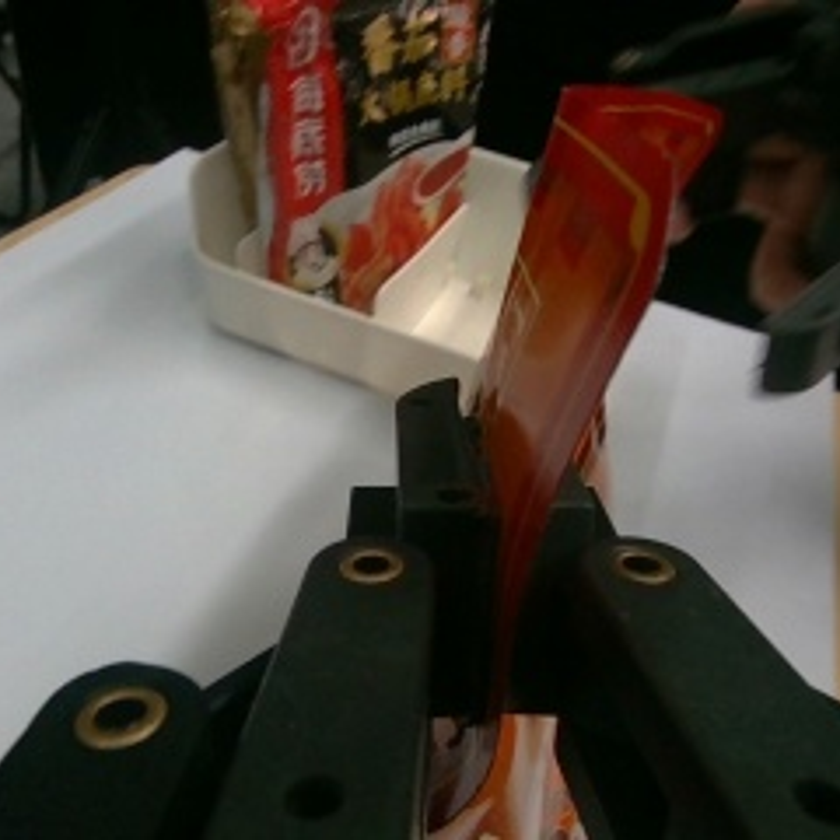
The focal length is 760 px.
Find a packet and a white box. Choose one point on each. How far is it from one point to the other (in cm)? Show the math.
Packet: at (348, 78), depth ≈ 35.3 cm
White box: at (400, 348), depth ≈ 37.6 cm
Gap in the image plane ≈ 12.6 cm
Depth gap = 37.6 − 35.3 = 2.3 cm
Straight-line distance = √(gap in the image plane² + depth gap²) = √(12.6² + 2.3²) = 12.8 cm
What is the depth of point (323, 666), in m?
0.06
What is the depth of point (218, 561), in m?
0.32
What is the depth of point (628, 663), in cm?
6.3
